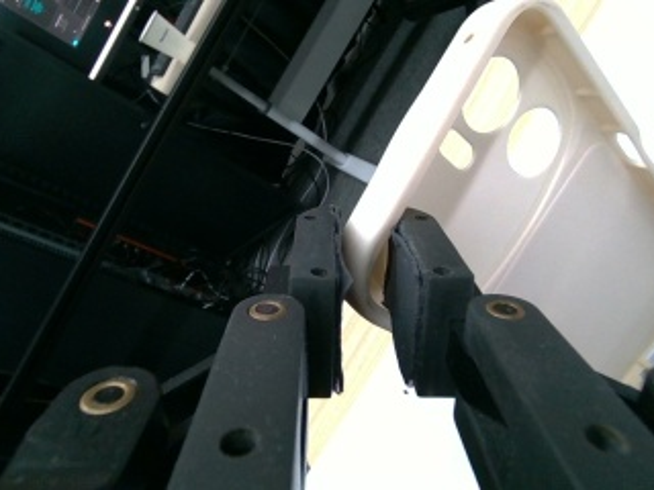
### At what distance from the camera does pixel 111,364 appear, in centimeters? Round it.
126 centimeters

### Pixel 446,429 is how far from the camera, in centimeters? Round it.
25 centimeters

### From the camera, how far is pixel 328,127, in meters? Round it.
1.94 meters

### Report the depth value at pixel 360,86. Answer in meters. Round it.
1.87 meters

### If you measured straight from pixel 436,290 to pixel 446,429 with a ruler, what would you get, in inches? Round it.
8 inches

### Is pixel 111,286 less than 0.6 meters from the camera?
no

